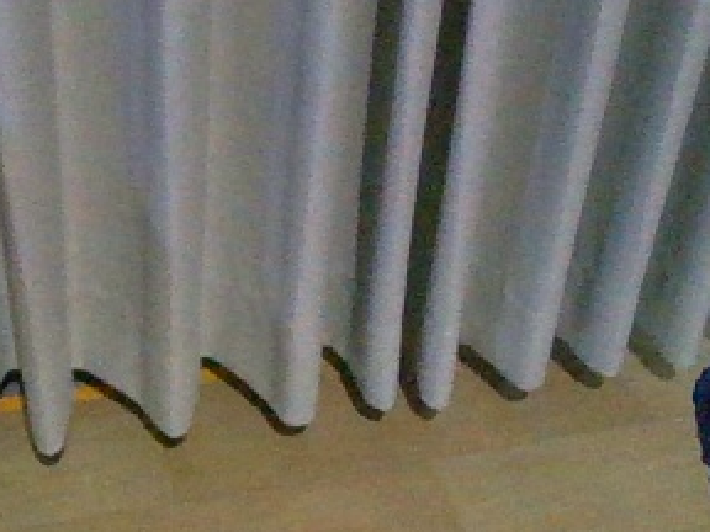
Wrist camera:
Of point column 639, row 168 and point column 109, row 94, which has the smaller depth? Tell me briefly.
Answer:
Point column 109, row 94 is the nearer one.
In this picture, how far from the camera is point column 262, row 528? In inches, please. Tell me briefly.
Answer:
It's about 36.8 inches away.
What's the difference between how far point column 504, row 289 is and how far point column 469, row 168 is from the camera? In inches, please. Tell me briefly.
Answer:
Looks like 6.4 inches.
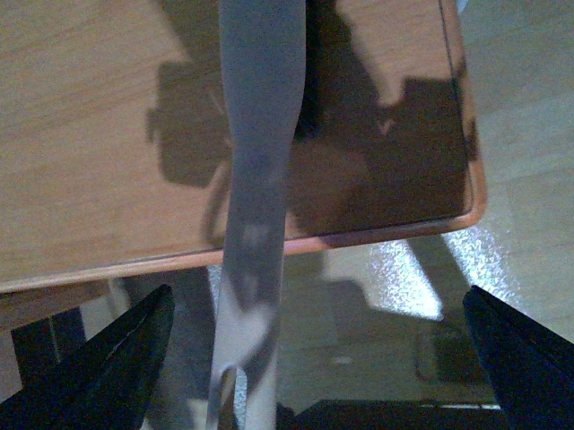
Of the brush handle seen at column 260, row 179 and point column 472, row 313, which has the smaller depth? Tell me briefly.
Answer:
Point column 472, row 313 is the nearer one.
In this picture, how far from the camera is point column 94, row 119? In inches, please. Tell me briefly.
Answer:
It's about 8.7 inches away.
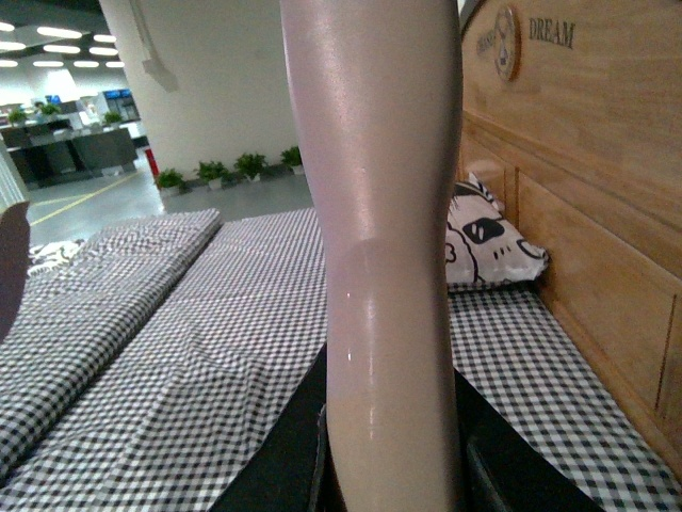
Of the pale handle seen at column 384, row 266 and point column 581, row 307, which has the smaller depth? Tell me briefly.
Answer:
The pale handle seen at column 384, row 266 is the nearer one.
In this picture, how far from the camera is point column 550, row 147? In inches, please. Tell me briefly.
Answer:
It's about 30.4 inches away.
